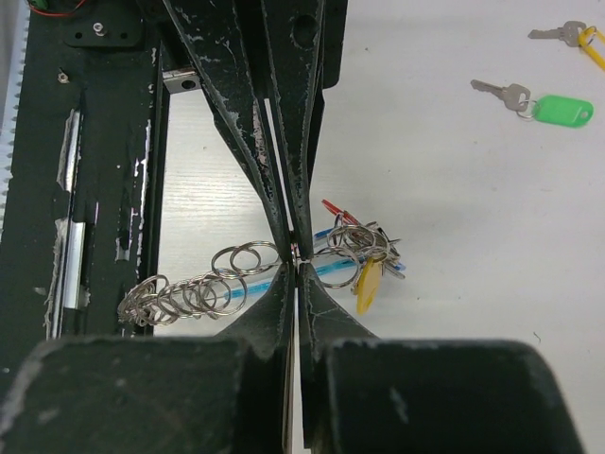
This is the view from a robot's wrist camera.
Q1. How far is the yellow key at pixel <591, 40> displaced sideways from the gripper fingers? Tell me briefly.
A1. It comes to 262mm right.

